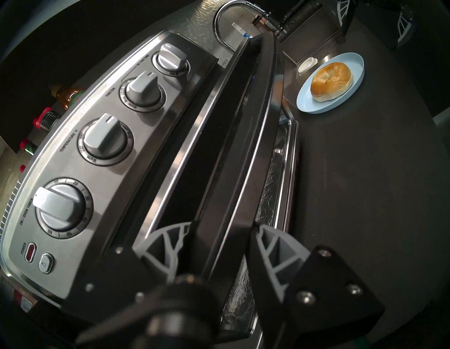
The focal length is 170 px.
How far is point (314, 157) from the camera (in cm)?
31.9
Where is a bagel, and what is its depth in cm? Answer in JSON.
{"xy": [333, 79], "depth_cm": 31.3}
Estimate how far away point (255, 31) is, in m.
1.128
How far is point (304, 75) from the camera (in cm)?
50.6
